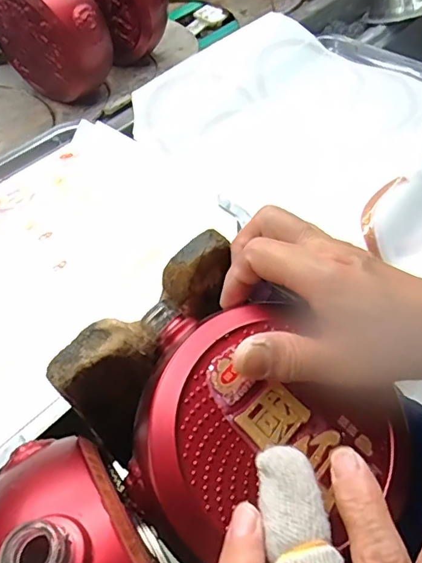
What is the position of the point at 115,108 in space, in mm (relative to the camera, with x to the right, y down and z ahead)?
(-109, -198, 554)

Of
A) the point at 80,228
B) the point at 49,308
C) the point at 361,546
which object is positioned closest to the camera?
the point at 361,546

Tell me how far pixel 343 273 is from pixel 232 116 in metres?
0.388

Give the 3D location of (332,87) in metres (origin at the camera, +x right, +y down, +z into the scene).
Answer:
(0.158, -0.252, 0.610)

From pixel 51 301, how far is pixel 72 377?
0.149 m

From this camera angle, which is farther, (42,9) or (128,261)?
(42,9)

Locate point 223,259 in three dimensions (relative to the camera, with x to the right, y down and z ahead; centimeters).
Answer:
(0.8, -1.3, 28.5)

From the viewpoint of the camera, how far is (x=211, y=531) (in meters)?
0.214

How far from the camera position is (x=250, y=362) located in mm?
222

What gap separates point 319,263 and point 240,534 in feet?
0.402

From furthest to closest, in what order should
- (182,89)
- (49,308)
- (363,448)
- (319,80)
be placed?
1. (319,80)
2. (182,89)
3. (49,308)
4. (363,448)

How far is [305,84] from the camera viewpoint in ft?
2.033

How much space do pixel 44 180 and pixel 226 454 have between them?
0.337 m

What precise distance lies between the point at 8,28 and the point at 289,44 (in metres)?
0.340

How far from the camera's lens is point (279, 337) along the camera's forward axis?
0.228 meters

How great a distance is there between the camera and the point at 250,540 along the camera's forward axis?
0.181 meters

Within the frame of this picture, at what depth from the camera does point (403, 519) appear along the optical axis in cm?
23.4

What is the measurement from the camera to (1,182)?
1.521 feet

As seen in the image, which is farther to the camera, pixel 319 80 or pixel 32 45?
pixel 319 80

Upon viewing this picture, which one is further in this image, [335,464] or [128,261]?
[128,261]

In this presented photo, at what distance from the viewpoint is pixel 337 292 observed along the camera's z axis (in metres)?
0.228

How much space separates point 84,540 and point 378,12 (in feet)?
2.614

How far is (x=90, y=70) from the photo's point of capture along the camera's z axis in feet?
1.739
